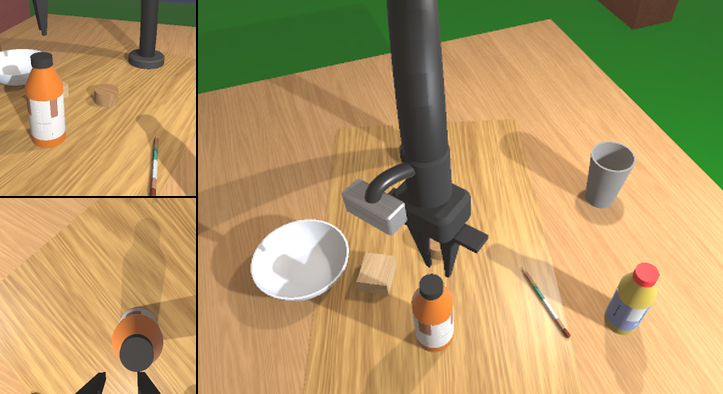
Of the spot at (43, 344) and the bottle at pixel (137, 343), which lies nearer to the camera?

bottle at pixel (137, 343)

Can you tell how far the spot at (91, 209) is from the camera in centimeters?

33.5

What is the depth value of the spot at (77, 241) in centimeters?

34.2

Distance of the bottle at pixel (137, 343) relative to the spot at (63, 242) in centimeters?

21.4

Depth estimate for the spot at (63, 242), please. (Unit: centimeters)

34.6

